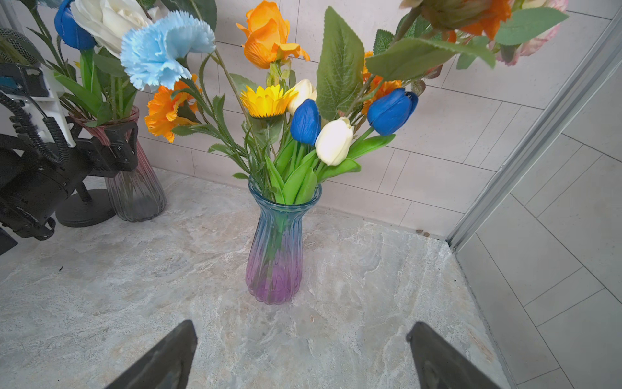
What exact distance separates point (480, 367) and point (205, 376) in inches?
17.32

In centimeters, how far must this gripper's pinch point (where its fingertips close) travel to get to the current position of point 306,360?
30.1

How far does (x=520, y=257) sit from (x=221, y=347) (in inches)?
23.01

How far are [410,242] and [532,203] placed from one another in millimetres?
244

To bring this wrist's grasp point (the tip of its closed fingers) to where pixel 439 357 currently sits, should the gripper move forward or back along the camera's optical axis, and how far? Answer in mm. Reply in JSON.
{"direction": "back", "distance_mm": 19}

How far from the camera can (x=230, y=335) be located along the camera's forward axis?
35.0 centimetres

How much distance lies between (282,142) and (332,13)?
14.0 centimetres

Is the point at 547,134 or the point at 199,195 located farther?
the point at 199,195

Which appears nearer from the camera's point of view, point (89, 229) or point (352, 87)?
point (352, 87)

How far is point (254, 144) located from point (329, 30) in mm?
138

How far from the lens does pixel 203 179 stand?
2.130 feet

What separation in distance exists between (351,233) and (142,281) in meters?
0.453

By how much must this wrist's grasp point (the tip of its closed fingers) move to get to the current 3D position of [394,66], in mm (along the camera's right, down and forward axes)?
(74, -154, 81)

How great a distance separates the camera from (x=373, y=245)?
54.4 centimetres

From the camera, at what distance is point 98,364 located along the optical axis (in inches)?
11.80

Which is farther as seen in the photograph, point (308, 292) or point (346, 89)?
point (308, 292)

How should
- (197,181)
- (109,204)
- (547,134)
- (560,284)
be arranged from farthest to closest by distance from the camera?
(197,181), (109,204), (547,134), (560,284)

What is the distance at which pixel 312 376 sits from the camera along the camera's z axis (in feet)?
1.065

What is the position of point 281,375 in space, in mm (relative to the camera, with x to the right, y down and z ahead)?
(-31, 235, 320)

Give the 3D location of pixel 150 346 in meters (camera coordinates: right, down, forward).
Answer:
(-0.227, 0.198, 0.324)

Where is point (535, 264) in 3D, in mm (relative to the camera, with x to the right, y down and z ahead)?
(441, 107, 412)

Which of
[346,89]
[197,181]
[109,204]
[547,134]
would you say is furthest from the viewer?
[197,181]

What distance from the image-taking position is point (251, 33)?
26.0cm

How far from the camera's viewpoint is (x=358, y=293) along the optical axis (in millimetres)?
439

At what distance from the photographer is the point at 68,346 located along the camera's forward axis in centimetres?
31.0

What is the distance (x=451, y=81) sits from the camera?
0.428 metres

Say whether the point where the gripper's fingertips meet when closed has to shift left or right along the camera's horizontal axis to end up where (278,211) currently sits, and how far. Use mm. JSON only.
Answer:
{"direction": "left", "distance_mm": 31}
